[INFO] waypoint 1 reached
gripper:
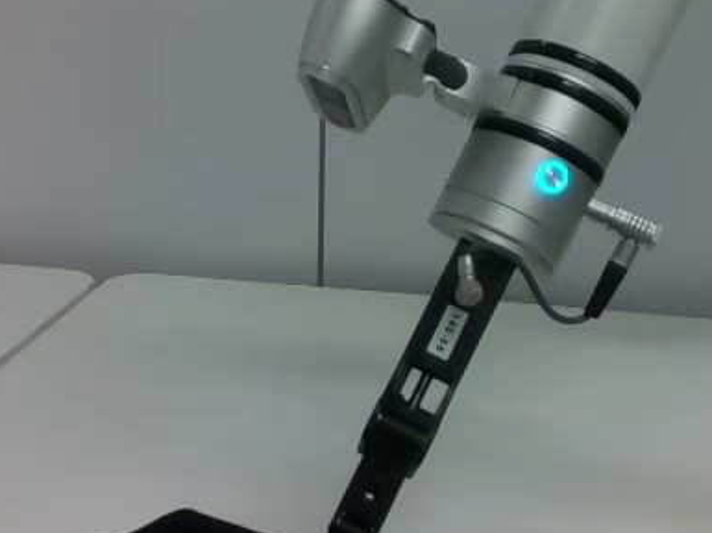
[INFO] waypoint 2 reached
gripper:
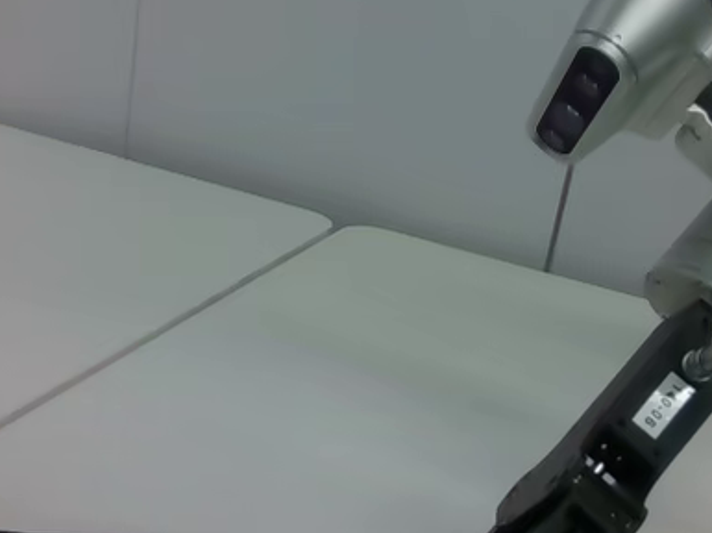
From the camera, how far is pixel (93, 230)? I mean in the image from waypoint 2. Approx. 78.0 cm
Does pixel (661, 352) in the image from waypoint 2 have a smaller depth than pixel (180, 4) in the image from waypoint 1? Yes
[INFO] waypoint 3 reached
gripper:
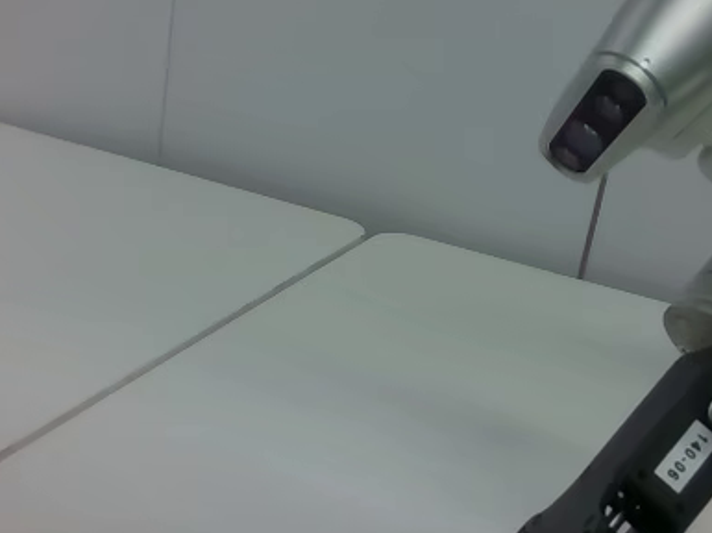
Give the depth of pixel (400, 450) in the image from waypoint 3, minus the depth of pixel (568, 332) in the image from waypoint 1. -20.3 cm
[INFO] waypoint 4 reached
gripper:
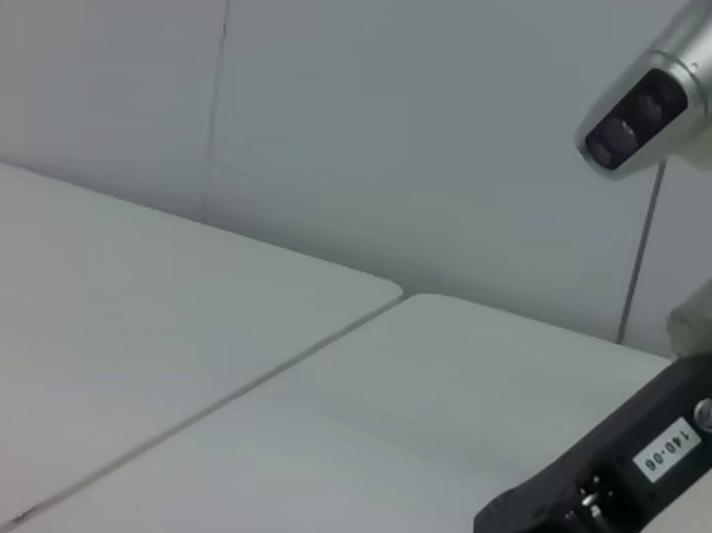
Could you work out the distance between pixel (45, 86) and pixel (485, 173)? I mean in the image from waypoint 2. Approx. 39.6 cm
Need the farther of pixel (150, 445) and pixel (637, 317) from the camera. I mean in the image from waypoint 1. Pixel (637, 317)
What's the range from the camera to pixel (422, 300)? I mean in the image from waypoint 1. Approx. 81.8 cm
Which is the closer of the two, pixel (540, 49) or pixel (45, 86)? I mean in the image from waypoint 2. Pixel (540, 49)
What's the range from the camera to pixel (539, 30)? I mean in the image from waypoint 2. Approx. 83.6 cm
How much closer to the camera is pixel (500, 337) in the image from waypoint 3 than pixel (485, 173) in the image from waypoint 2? 15.4 cm
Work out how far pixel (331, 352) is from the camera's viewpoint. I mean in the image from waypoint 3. Approx. 66.0 cm
